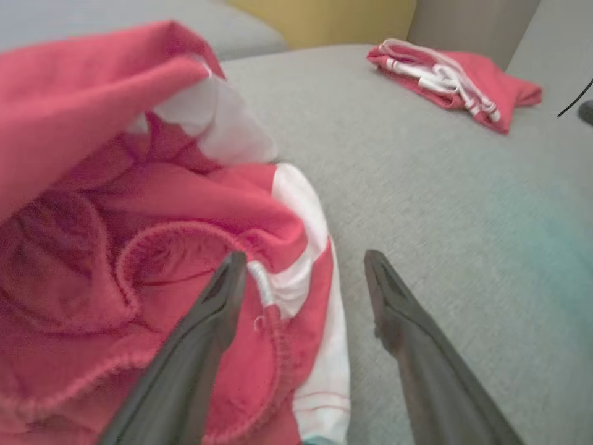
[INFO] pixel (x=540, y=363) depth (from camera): 16 cm
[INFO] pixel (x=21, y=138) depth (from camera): 8 cm
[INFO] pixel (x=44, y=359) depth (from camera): 10 cm
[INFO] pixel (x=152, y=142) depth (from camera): 14 cm
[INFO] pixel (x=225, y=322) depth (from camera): 8 cm
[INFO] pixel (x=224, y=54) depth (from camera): 54 cm
